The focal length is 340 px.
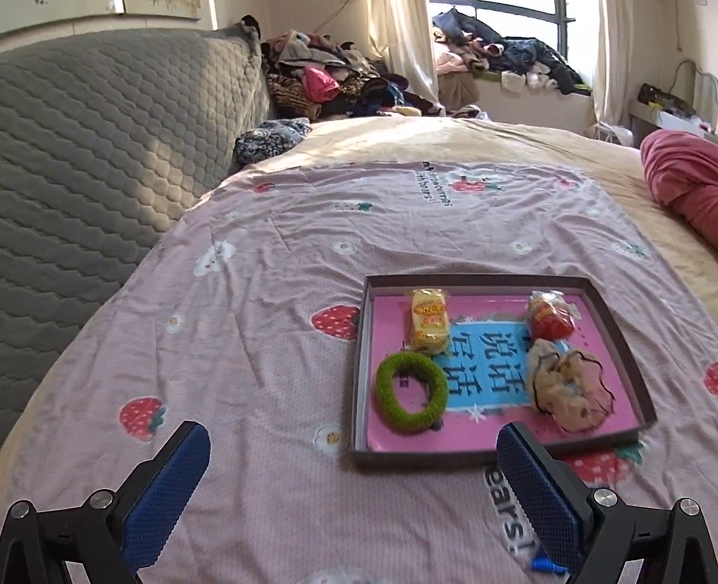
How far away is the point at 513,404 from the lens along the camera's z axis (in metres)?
0.300

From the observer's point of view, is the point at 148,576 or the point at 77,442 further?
the point at 77,442

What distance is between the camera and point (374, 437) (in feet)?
0.939

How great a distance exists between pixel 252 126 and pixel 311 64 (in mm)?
633

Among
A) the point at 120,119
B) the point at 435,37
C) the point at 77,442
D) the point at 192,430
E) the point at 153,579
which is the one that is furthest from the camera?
the point at 435,37

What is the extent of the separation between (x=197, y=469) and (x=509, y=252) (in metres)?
0.497

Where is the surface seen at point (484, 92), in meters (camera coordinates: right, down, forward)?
(0.965, -1.575, 2.242)

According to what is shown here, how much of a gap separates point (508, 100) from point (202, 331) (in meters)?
2.790

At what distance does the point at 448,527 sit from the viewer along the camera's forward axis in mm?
219

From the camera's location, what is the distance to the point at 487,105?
229.5cm

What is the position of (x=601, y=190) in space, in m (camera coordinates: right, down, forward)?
(0.593, -0.265, 0.673)

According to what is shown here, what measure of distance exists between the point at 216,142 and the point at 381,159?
20.91 inches

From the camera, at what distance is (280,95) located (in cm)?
146.4

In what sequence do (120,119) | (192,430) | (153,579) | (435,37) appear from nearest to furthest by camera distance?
(192,430)
(153,579)
(120,119)
(435,37)

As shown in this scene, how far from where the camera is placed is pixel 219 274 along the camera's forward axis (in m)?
0.504

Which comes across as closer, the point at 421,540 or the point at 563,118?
the point at 421,540

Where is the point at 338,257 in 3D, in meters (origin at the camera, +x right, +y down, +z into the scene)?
(-0.031, -0.050, 0.505)

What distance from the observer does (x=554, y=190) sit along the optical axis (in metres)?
0.681

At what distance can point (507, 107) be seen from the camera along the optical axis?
2280 mm

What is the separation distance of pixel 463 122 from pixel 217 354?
1.373 metres

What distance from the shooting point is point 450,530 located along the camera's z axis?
8.50 inches

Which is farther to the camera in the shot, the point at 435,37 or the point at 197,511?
the point at 435,37

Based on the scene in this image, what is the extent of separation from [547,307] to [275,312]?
1.064ft
